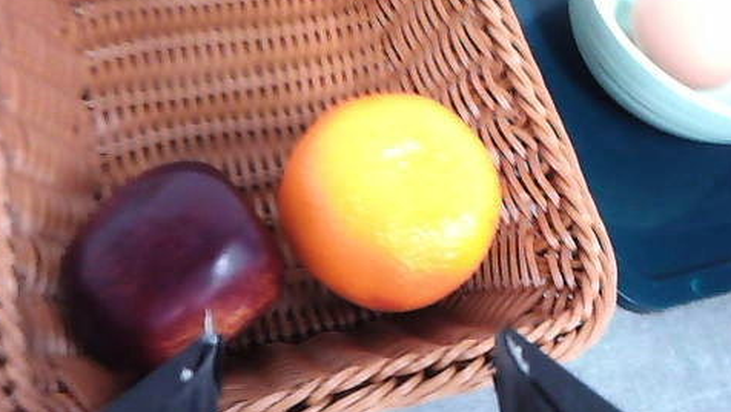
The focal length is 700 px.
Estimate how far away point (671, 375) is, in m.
0.292
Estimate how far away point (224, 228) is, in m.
0.211
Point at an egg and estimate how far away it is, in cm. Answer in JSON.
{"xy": [691, 20], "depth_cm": 35.8}
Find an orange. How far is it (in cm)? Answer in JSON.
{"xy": [392, 194], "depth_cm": 22.3}
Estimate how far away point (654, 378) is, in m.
0.291
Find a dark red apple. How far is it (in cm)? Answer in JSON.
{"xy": [177, 248], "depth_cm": 20.4}
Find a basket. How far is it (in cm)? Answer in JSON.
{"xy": [203, 48], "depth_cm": 30.1}
